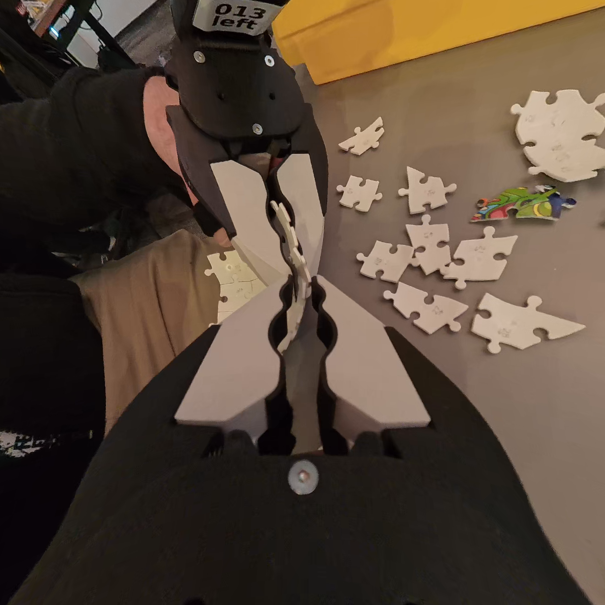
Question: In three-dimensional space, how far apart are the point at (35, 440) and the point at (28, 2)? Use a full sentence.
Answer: The vector from the point at (35, 440) to the point at (28, 2) has a length of 113.6 inches.

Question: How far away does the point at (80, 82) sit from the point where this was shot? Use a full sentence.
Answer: From the lens, the point at (80, 82) is about 8.1 inches away.

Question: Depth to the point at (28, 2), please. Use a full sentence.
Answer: The distance from the camera to the point at (28, 2) is 63.1 inches.

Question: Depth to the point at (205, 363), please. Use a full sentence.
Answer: In camera coordinates, the point at (205, 363) has a depth of 3.1 inches.

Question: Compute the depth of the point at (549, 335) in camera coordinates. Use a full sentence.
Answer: From the lens, the point at (549, 335) is about 4.9 inches away.

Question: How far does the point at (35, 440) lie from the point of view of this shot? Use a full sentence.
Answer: The range from the camera to the point at (35, 440) is 7.5 inches.

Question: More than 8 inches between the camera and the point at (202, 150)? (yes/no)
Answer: no

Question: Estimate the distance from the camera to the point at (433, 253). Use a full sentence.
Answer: From the viewpoint of this photo, the point at (433, 253) is 6.4 inches away.

